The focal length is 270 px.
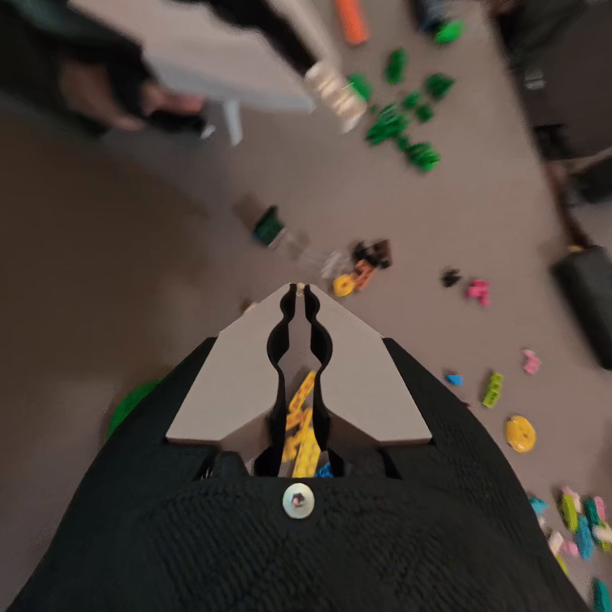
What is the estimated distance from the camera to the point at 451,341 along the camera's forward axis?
10.11 inches

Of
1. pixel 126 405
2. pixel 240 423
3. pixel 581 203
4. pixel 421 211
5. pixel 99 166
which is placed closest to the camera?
pixel 240 423

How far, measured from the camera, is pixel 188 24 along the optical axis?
0.322 feet

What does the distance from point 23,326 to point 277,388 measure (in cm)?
19.1

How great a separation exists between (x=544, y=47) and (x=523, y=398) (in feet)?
1.574

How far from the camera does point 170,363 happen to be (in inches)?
7.37

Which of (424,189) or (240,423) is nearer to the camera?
(240,423)

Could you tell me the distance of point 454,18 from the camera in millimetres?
335

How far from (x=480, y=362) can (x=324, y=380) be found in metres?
0.245

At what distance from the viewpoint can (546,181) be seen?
33.3 cm

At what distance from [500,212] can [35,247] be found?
1.360 ft

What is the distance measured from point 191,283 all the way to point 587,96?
540mm

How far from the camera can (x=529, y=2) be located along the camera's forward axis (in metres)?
0.385

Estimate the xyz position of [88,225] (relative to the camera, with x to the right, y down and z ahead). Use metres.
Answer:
(-0.151, -0.055, 0.189)

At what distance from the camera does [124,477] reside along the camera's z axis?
0.184ft

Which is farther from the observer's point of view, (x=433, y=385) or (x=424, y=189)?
(x=424, y=189)

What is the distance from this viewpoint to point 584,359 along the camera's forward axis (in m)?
0.300

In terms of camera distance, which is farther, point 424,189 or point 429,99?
point 429,99

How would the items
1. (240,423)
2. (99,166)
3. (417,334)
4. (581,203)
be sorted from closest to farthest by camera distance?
1. (240,423)
2. (99,166)
3. (417,334)
4. (581,203)

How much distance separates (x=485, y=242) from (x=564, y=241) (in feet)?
0.392

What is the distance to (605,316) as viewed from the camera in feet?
0.950

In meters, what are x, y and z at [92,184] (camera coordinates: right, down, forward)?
(-0.152, -0.086, 0.194)

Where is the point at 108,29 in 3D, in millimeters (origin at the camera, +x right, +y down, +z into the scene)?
(-72, -101, 101)
